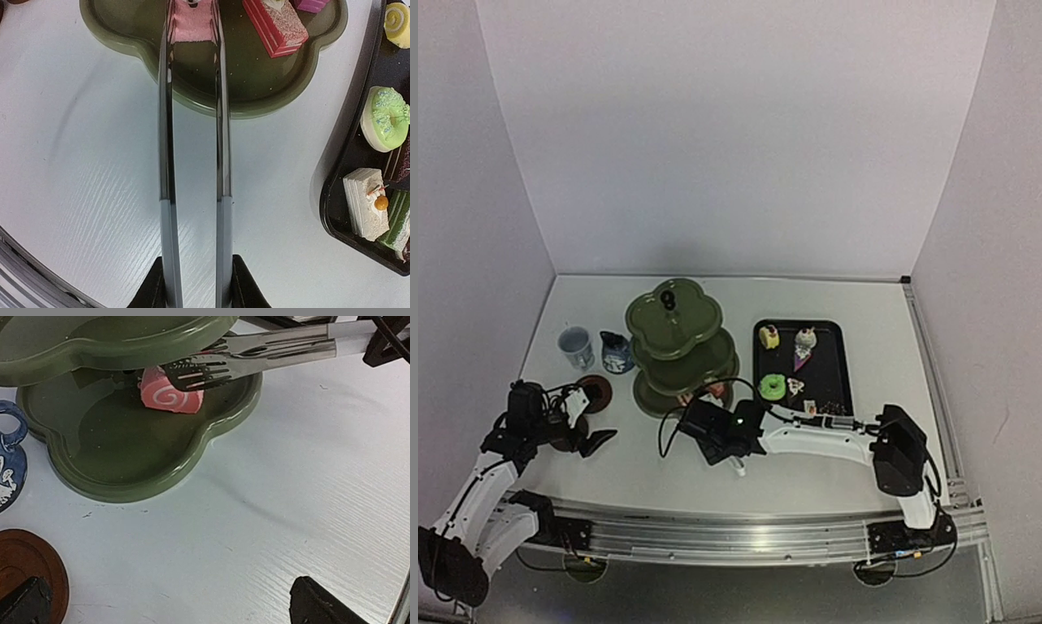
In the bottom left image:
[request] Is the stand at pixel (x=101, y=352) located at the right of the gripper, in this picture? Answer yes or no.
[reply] No.
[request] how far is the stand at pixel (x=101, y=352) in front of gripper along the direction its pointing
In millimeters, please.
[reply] 109 mm.
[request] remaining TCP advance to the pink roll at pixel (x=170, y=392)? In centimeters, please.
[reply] 20.7 cm.
